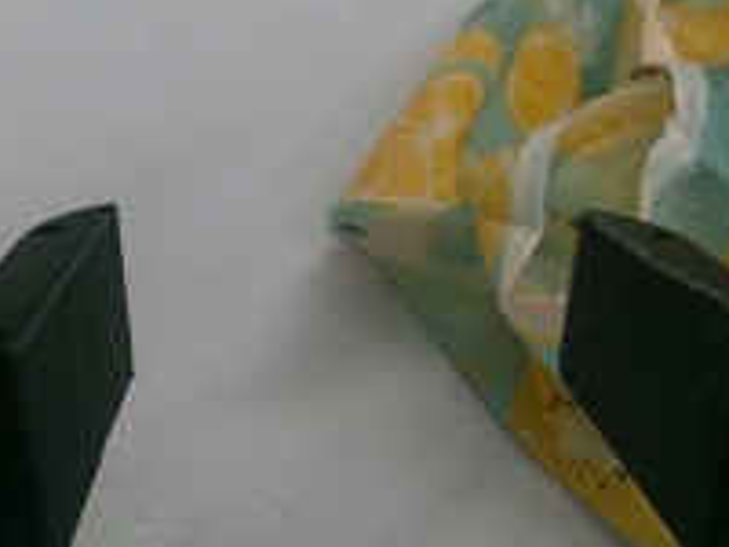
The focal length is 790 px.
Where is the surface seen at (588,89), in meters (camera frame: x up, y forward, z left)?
(0.049, 0.219, -0.059)

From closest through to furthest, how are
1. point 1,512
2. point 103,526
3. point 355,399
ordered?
point 1,512 → point 103,526 → point 355,399

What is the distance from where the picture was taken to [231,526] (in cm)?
15.5

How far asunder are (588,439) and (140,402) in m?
0.092

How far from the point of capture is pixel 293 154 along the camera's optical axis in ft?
0.696

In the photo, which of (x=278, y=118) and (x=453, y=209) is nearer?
(x=453, y=209)

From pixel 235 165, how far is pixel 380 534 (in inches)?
3.94

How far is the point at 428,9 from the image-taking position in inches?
10.17

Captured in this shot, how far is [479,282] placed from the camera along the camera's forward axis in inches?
6.37

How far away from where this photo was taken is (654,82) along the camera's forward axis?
0.512 ft

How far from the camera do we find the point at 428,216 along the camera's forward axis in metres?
0.158

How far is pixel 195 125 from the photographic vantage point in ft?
0.693

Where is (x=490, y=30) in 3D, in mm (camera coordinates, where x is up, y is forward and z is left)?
(62, 207, -32)

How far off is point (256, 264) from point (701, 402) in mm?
123

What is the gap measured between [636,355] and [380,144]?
0.099 metres

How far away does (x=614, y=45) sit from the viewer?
0.227m

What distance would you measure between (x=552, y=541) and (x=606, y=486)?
19 mm

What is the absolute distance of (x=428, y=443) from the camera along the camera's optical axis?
0.174 meters

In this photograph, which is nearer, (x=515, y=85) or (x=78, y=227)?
(x=78, y=227)

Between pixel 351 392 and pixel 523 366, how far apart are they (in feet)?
0.123

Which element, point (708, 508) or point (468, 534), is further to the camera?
point (468, 534)

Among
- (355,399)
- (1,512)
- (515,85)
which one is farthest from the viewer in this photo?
(515,85)

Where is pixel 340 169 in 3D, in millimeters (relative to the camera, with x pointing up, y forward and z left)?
(28, 213, 7)
